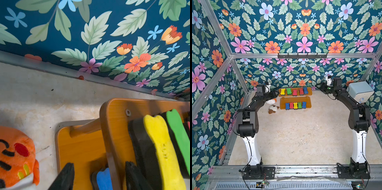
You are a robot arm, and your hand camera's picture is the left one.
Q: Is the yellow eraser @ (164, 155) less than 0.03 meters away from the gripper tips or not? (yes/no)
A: no
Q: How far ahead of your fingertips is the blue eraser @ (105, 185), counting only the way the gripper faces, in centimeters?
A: Estimated 6.6 centimeters.
